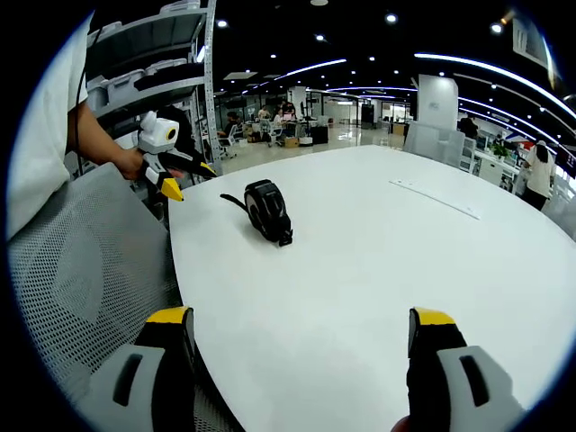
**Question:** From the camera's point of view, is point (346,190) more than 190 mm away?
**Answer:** yes

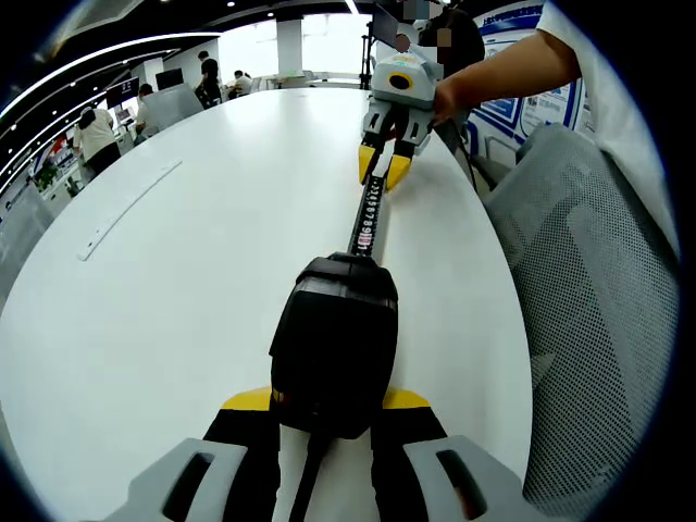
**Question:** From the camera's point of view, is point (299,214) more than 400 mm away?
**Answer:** no

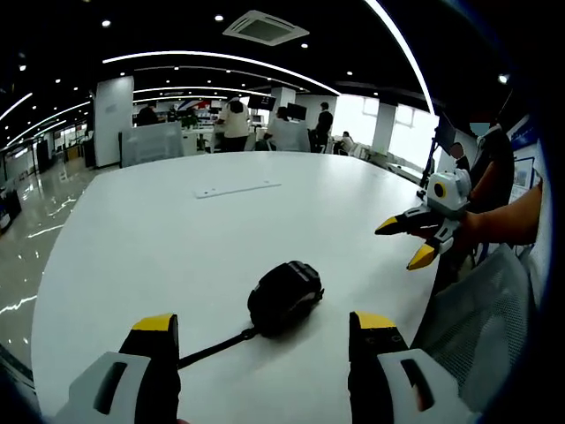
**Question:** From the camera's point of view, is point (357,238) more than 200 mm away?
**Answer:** yes

